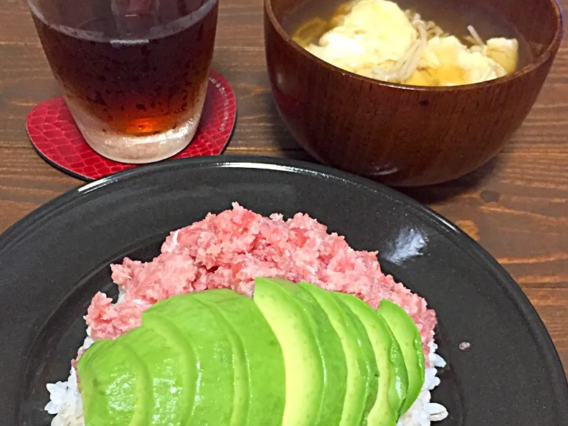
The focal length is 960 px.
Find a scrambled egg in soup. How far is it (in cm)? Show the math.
Position in the image: (405, 46)
Edge pixels: (297, 31), (515, 65)
Apparent size = √((515 - 297)² + (65 - 31)²) = 221 px
Real size ≈ 9.3 cm
Distance from the camera = focal length × real size / apparent size = 960 × 9.3 / 221 = 40.4 cm
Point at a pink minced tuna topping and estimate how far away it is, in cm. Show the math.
Position in the image: (246, 261)
Edge pixels: (111, 272), (418, 295)
Apparent size = √((418 - 111)² + (295 - 272)²) = 308 px
Real size ≈ 11.4 cm
Distance from the camera = focal length × real size / apparent size = 960 × 11.4 / 308 = 35.5 cm
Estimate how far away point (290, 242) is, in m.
0.362
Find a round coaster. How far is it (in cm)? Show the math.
Position in the image: (94, 165)
Edge pixels: (34, 146), (234, 119)
Apparent size = √((234 - 34)² + (146 - 119)²) = 202 px
Real size ≈ 9.2 cm
Distance from the camera = focal length × real size / apparent size = 960 × 9.2 / 202 = 43.7 cm
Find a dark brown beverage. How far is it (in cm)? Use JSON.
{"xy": [130, 38], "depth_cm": 37.1}
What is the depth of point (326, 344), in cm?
31.3
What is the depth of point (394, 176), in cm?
39.8
